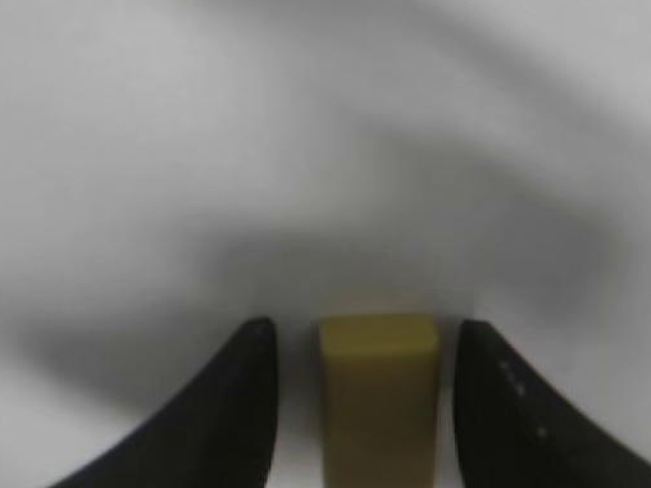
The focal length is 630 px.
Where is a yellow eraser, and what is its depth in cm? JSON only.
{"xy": [381, 359], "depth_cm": 11.0}
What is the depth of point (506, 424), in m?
0.087
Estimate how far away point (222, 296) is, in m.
0.117
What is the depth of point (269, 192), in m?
0.112
